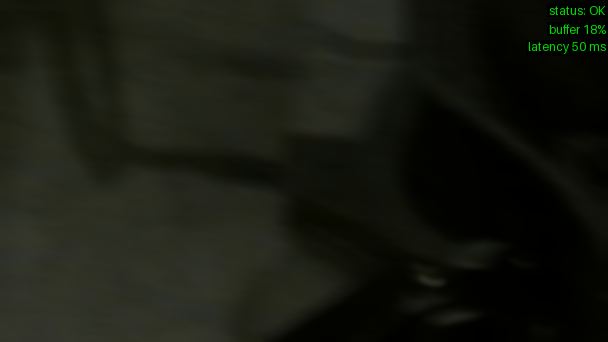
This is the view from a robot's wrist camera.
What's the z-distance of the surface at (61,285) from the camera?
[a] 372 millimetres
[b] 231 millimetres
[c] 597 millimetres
[b] 231 millimetres
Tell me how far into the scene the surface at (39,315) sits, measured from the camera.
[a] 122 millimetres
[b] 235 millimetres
[b] 235 millimetres
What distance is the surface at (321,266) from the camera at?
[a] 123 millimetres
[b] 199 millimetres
[b] 199 millimetres
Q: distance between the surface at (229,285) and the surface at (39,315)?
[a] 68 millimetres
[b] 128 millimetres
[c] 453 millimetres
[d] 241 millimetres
[a] 68 millimetres
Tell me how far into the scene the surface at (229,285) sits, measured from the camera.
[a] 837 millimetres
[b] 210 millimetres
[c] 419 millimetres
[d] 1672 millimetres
[b] 210 millimetres
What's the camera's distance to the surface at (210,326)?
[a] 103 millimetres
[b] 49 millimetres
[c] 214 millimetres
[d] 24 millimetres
[c] 214 millimetres
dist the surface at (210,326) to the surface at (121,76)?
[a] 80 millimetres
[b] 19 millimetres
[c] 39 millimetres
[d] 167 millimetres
[a] 80 millimetres
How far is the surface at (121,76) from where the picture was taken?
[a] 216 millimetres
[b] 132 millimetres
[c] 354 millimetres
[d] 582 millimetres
[a] 216 millimetres
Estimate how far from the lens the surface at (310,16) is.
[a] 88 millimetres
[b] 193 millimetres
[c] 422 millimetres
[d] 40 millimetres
[b] 193 millimetres
